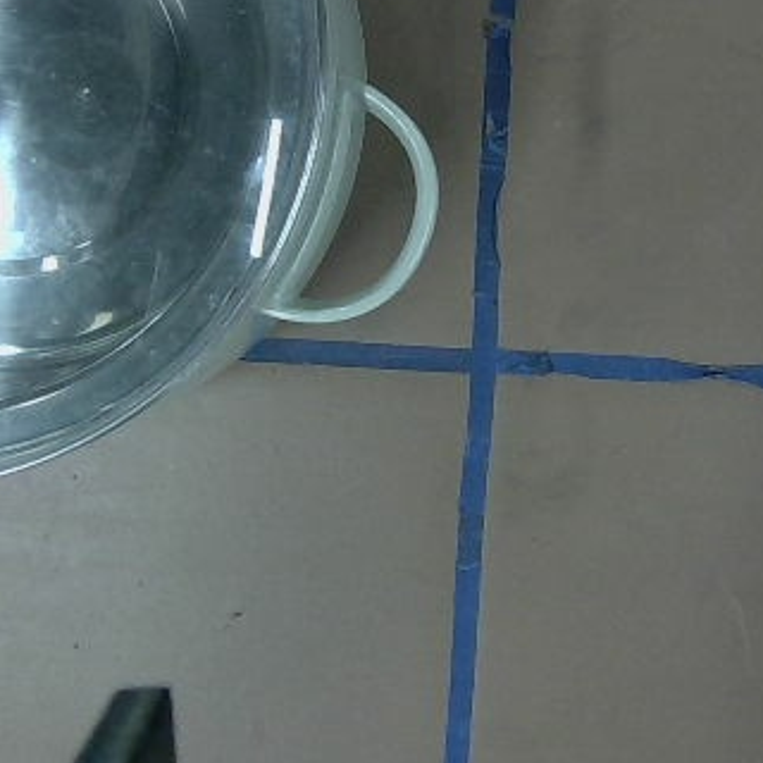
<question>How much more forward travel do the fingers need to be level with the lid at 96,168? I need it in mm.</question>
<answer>About 235 mm.</answer>
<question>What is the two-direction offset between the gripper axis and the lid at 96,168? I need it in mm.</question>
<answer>Left by 126 mm / up by 80 mm.</answer>
